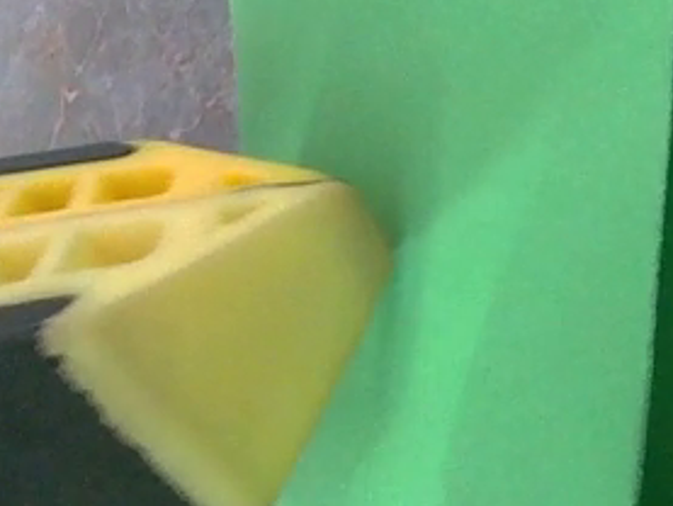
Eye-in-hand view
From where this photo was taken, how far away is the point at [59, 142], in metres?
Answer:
0.243 m
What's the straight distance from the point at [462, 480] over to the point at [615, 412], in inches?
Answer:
1.1 in
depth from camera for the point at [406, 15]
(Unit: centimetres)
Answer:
12.0 cm
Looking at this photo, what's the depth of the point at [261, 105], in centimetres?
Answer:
15.4 cm
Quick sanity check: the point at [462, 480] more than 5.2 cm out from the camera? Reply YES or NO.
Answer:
YES
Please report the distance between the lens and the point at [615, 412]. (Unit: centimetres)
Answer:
9.3 cm
